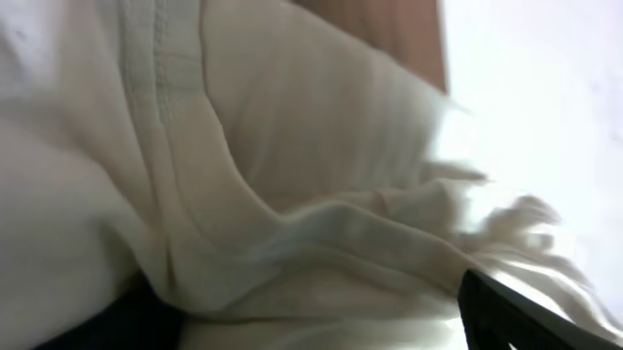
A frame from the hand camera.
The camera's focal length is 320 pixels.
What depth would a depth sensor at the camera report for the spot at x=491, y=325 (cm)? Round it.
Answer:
8
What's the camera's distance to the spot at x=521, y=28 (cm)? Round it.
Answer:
28
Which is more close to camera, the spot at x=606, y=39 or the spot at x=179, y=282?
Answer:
spot at x=179, y=282
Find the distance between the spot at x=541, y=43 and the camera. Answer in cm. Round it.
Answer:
27
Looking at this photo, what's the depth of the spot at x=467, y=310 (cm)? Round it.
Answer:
9
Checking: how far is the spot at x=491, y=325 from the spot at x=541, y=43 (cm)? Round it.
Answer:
29
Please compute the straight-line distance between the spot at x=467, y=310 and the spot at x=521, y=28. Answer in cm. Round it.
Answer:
29
